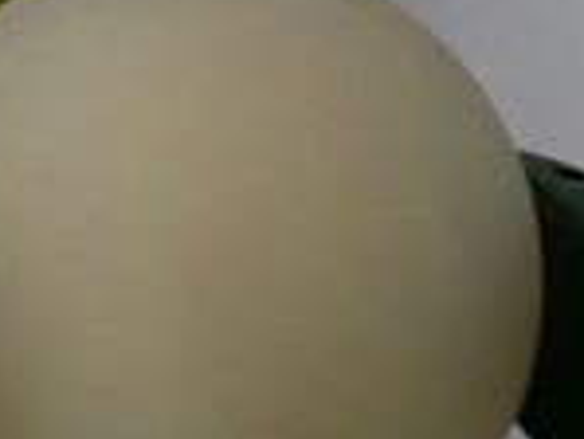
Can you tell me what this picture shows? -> A large, plain beige object with a rounded edge fills most of the view, with something dark behind it on the right and a pale grey area at the upper right.
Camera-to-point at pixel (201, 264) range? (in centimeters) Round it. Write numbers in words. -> Seven centimetres
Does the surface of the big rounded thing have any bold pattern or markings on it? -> No, it looks plain and mostly smooth, with only faint variations in tone.
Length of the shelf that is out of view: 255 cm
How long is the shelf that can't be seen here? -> The shelf is 255 cm long.
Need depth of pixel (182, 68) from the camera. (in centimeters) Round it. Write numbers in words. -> Seven centimetres
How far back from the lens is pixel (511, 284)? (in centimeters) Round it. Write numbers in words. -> Nine centimetres
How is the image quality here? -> Dim, soft and low in detail
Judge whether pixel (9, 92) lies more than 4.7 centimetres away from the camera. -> Yep
